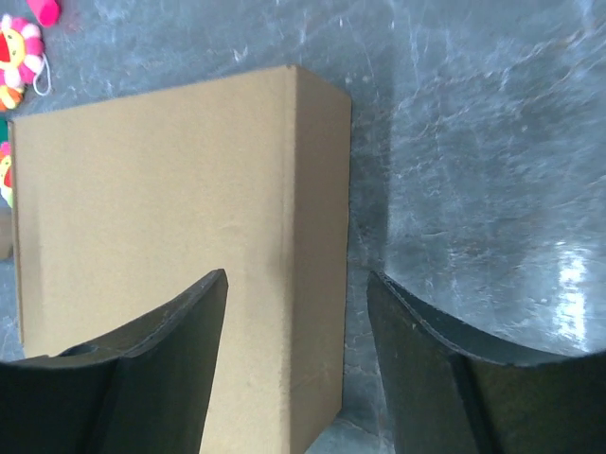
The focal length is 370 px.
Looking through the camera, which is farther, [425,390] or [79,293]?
[79,293]

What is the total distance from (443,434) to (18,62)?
47.2 cm

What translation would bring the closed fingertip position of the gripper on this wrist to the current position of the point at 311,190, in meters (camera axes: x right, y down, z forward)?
(0.007, -0.038, 0.022)

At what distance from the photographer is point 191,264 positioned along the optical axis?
18.9 cm

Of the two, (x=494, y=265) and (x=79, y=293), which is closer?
(x=494, y=265)

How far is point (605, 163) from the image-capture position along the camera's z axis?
15.1 cm

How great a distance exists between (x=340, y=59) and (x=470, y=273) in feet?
0.444

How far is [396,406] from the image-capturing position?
10.7 centimetres

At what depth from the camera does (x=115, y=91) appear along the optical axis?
0.314 meters

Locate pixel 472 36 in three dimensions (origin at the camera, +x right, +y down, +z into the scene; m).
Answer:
(0.081, -0.091, 0.174)

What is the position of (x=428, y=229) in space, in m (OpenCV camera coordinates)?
(0.065, 0.001, 0.189)

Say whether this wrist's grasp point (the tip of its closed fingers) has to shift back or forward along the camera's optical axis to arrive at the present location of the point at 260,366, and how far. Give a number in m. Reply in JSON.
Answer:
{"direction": "forward", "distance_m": 0.023}

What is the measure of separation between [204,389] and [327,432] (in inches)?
5.63

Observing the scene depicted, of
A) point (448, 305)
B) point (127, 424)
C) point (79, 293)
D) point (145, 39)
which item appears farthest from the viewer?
point (145, 39)

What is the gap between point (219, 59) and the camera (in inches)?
9.96

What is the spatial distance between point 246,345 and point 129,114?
0.143 meters

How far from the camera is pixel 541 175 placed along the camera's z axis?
0.163 m

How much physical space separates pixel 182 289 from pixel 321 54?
15.4cm

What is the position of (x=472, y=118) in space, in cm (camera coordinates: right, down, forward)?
(8.2, -5.2, 17.5)

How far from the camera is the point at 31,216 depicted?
27.6 cm

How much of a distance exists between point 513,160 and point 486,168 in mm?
12

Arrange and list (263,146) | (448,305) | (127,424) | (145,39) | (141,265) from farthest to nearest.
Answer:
(145,39), (141,265), (448,305), (263,146), (127,424)

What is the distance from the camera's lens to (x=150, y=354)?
74 mm

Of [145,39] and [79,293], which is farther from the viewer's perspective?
[145,39]

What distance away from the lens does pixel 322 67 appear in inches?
8.42

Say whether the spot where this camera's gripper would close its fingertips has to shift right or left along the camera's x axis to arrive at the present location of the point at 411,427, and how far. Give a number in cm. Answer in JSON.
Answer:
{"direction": "right", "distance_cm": 3.0}

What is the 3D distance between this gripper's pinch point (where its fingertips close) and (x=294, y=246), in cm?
1.9
